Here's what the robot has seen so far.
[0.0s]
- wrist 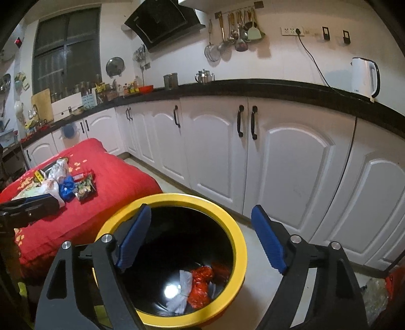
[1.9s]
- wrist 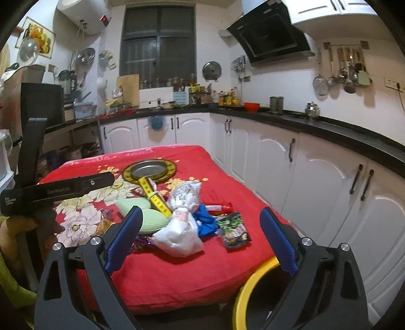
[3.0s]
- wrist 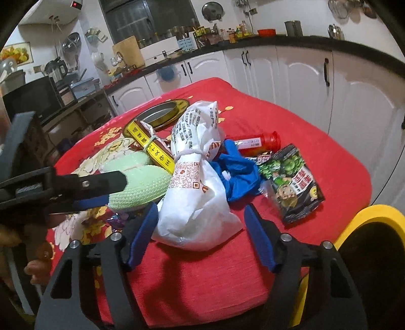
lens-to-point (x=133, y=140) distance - 13 inches
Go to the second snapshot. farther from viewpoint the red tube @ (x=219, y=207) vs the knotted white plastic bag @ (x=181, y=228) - The red tube
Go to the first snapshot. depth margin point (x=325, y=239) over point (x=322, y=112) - 5 inches
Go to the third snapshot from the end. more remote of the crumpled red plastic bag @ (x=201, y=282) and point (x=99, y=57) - Point (x=99, y=57)
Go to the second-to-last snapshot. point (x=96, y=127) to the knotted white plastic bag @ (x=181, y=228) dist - 64 inches
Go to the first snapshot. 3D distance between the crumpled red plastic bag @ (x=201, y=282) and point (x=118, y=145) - 70 inches
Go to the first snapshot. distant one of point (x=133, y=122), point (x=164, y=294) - Point (x=133, y=122)
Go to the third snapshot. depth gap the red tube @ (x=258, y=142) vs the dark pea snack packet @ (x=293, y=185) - 2 inches
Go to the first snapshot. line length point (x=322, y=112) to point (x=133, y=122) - 56 inches
